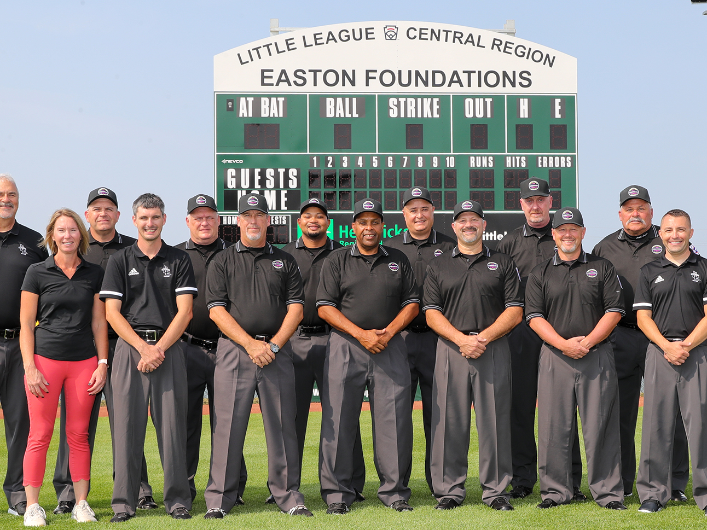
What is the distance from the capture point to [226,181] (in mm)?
14154

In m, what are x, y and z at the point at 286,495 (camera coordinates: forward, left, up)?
(5.26, 0.43, -1.47)

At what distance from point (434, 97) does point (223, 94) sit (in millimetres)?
3672

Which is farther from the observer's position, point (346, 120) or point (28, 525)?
point (346, 120)

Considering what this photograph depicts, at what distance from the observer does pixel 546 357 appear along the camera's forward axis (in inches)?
210

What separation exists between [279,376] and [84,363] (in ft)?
3.89

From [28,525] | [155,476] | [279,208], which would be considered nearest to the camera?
[28,525]

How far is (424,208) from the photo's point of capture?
19.8 ft

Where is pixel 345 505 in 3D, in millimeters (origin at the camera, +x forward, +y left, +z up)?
(5248, 53, -1541)

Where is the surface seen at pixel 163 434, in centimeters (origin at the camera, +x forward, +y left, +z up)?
(512, 117, -104)

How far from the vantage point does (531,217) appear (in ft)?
20.1

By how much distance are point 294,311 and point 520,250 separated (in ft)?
6.11

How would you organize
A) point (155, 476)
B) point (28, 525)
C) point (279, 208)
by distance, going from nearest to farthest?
point (28, 525) → point (155, 476) → point (279, 208)

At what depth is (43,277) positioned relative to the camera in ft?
16.7

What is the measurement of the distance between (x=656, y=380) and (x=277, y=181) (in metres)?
9.86

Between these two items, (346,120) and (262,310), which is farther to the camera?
(346,120)

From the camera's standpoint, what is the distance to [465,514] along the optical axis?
506 cm

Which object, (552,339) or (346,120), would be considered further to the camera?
(346,120)

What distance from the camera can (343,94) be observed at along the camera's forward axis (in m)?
14.5

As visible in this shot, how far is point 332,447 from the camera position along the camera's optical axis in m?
5.41

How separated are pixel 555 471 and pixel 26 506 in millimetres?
3361

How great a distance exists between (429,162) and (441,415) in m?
9.44

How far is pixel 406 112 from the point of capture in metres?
14.4
